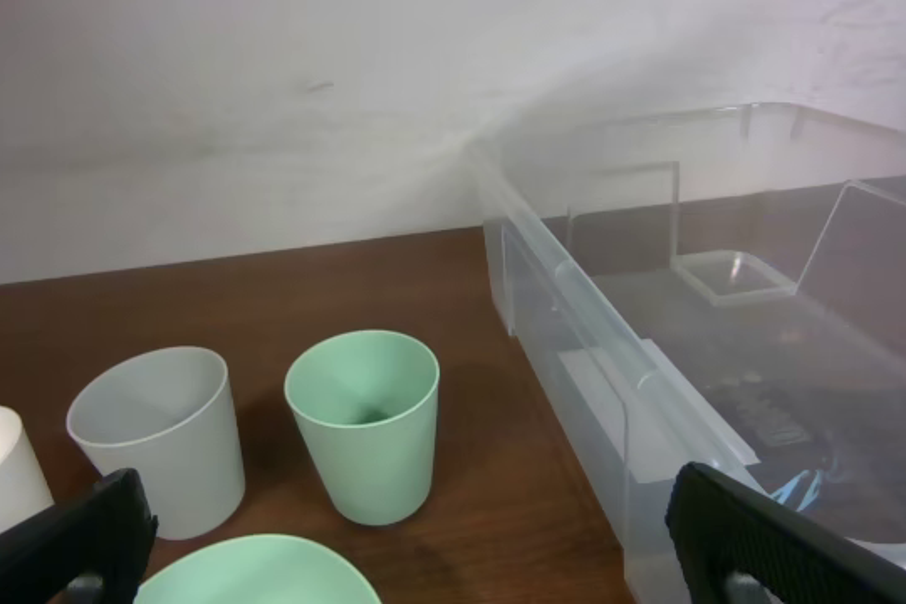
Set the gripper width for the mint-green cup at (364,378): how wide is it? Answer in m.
0.065 m.
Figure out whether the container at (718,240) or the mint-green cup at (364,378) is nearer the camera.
The mint-green cup.
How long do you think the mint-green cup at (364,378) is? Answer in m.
0.101 m.
